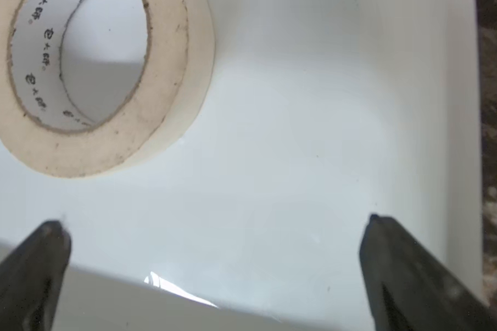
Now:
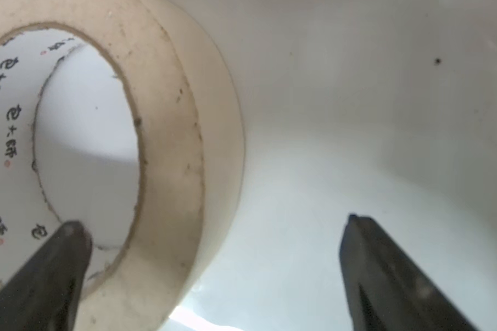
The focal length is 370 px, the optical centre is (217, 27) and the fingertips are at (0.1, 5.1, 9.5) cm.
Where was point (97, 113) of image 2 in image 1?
[109, 33]
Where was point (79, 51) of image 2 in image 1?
out of view
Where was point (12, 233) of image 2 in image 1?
[50, 108]
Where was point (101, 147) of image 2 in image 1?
[112, 56]
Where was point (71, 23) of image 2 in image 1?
out of view
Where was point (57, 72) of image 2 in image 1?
[80, 8]
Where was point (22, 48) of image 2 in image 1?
out of view
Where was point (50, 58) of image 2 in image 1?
out of view
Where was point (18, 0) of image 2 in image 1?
out of view
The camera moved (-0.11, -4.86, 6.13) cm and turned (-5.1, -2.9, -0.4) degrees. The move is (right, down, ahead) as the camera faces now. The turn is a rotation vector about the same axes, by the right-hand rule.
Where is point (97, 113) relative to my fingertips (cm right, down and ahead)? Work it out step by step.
Match in image 1: (109, 33)
Lens distortion: small
Corrected for the turn = (109, 33) rotated by (5.1, 2.9, 0.4) degrees = (129, -1)
Parallax in y = -1 - 113 = -114 px
Pixels from centre = -1 - 27 = -28 px
Depth = (focal length * move down - pixels from centre * move ahead) / parallax = (370 * (-4.86) - (-28) * 6.13) / (-114) = (-1798.2 - (-171.64)) / (-114) = -1626.56 / (-114) = 14.3 cm
Right of the camera: about -4.6 cm
Down from the camera: about 3.1 cm
Offset = (right, down, depth) - fingertips = (-4.6, 3.1, 14.3) - (0.1, 5.1, 9.5) = (-4.7, -2.0, 4.8) cm
Between the fingers? no
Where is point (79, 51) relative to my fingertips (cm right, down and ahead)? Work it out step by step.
Match in image 1: out of view, so can't triangulate
Depth by eye: about 15.3 cm
Right of the camera = (x - centre x) * depth / focal length = (79 - 217) * 15.3 / 370 = -5.7 cm
Down from the camera = (y - centre y) * depth / focal length = (51 - 27) * 15.3 / 370 = 1.0 cm
Offset = (right, down, depth) - fingertips = (-5.7, 1.0, 15.3) - (0.1, 5.1, 9.5) = (-5.8, -4.1, 5.8) cm
Between the fingers? no
